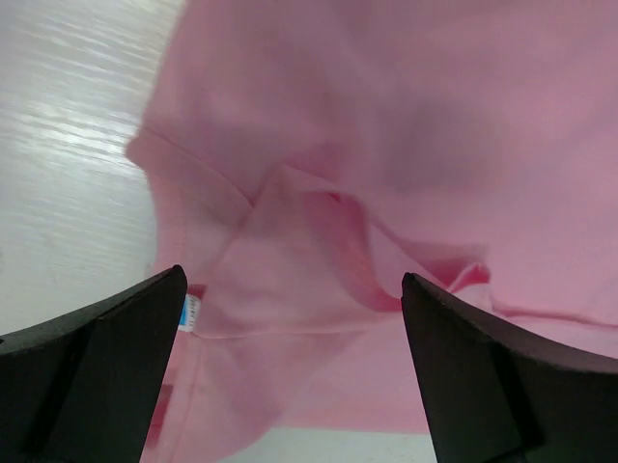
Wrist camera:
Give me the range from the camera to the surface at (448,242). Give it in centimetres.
21.2
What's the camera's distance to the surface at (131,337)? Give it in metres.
0.105
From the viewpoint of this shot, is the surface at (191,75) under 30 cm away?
yes
